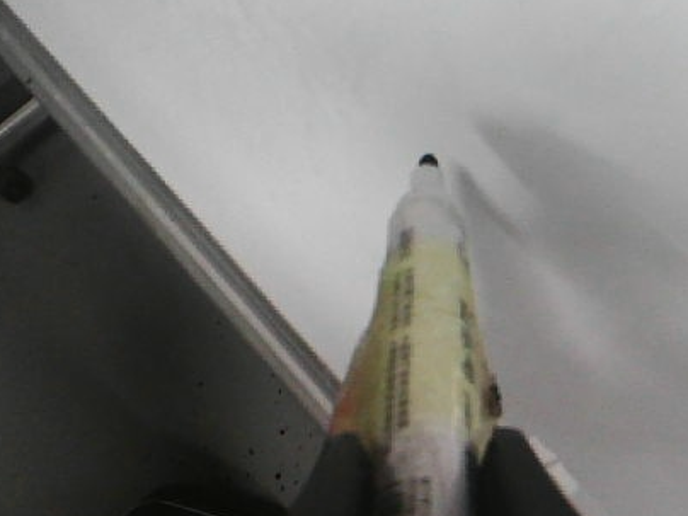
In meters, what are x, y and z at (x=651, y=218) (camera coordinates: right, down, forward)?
(0.064, -0.008, 0.169)

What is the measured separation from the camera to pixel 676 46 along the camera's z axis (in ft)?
0.505

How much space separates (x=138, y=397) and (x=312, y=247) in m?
1.025

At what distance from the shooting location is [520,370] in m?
0.210

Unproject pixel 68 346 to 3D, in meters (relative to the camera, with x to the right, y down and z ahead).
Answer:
(-0.396, 0.129, 1.263)

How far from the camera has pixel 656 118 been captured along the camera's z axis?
0.161m

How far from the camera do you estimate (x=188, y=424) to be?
1190 millimetres

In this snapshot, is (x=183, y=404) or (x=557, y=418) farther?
(x=183, y=404)

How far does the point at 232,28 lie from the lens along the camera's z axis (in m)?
0.244

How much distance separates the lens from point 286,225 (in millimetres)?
257

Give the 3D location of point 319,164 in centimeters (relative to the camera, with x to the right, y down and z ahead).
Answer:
(-0.7, -2.6, 23.7)

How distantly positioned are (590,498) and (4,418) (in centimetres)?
118.3

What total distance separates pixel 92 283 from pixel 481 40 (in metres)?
1.174

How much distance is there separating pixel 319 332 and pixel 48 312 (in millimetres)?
1108

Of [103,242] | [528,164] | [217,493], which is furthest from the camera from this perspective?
[103,242]

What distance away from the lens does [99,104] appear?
0.311 meters

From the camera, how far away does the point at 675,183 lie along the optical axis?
16.3 cm

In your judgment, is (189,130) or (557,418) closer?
(557,418)

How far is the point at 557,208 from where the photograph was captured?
18.5cm

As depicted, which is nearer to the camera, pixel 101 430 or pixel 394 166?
pixel 394 166

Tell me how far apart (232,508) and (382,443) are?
101.6 cm

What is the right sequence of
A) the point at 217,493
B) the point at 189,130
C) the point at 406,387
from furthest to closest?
the point at 217,493
the point at 189,130
the point at 406,387

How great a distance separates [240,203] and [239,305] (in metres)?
0.036
